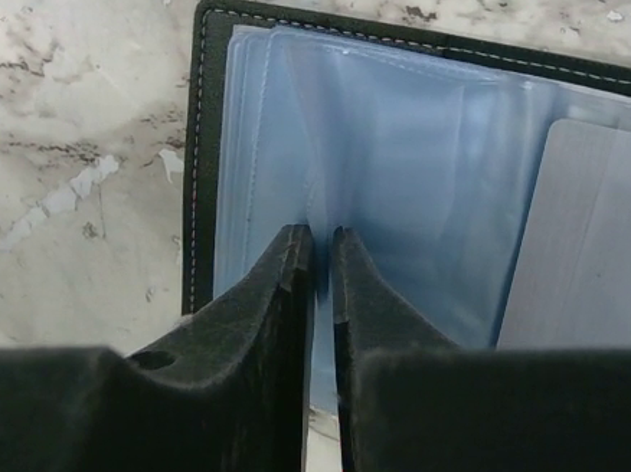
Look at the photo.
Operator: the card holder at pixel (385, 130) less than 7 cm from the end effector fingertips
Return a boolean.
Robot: true
